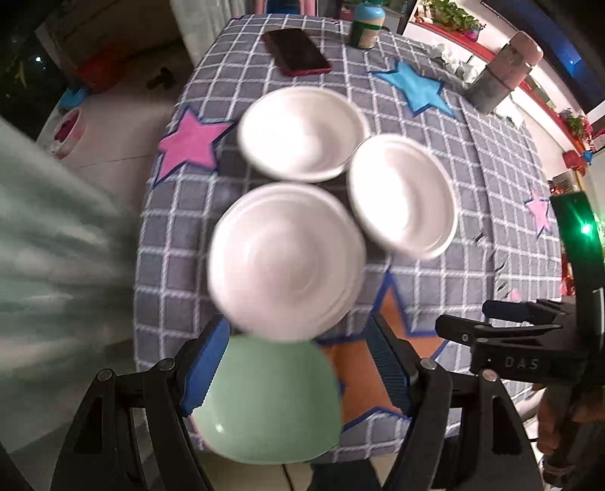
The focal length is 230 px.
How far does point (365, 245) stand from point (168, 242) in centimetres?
22.2

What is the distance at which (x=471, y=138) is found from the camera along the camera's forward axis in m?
0.286

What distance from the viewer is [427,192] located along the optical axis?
25.3cm

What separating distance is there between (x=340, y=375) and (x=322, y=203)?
0.185 meters

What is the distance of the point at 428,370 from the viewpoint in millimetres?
70

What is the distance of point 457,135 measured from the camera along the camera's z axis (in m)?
0.285

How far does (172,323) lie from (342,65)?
0.459 meters

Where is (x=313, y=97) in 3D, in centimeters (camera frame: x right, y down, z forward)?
(1.7, -19.5, 24.2)

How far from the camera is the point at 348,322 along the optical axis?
9.26 inches

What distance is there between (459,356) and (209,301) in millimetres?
322

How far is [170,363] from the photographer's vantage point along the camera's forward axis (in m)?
0.073

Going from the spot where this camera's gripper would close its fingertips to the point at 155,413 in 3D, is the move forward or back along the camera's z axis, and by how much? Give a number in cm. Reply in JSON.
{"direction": "back", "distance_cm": 8.2}

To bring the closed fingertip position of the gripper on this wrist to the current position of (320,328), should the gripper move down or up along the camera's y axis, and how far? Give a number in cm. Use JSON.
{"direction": "down", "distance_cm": 3.5}

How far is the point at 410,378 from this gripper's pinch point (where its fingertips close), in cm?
7.5

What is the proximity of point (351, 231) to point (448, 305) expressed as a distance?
6.43 inches

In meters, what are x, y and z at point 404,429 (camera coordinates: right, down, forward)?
(0.134, 0.225, 0.211)

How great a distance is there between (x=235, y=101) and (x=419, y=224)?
0.975ft

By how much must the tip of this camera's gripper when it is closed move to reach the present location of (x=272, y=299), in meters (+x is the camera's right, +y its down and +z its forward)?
(-0.027, 0.011, 0.095)

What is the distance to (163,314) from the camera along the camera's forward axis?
0.224m

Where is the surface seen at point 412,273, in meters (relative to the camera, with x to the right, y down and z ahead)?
(0.131, 0.023, 0.247)

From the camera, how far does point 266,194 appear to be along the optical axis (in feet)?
0.718

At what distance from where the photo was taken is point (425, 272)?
0.248 metres
